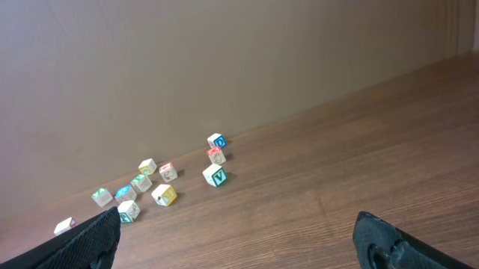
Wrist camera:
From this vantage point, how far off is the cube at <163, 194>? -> It's 0.459 m away.
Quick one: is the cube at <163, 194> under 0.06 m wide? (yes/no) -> yes
